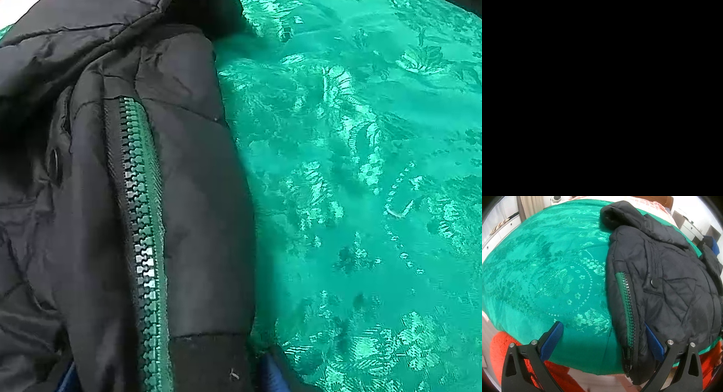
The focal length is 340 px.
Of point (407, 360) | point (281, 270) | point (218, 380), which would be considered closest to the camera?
point (218, 380)

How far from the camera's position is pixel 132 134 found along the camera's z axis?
0.399 feet

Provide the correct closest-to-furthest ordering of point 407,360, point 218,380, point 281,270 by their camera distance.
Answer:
point 218,380 < point 407,360 < point 281,270

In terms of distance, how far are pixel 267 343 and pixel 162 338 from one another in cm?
4.5

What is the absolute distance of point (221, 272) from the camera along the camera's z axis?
103 mm

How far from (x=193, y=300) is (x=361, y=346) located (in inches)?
2.60

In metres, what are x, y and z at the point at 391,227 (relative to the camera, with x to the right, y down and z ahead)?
(0.068, 0.011, 0.145)

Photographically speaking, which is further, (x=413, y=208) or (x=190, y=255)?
(x=413, y=208)

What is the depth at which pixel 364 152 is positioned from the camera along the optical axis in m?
0.170

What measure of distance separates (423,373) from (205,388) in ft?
0.268

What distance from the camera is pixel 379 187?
6.21 inches

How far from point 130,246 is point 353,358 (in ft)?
0.286

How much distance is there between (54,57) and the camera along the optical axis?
14.5 cm

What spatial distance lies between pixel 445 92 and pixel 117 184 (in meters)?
0.220

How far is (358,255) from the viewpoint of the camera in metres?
0.137

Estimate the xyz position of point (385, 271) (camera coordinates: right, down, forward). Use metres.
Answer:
(0.061, 0.028, 0.132)

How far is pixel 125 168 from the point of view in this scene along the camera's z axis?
11.3cm

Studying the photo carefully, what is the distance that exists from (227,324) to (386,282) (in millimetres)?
73

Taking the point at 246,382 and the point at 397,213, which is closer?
the point at 246,382

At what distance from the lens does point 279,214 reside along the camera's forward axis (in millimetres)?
152

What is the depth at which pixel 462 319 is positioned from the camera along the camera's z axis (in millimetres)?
112

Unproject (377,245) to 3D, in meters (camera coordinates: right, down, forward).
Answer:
(0.060, 0.019, 0.140)
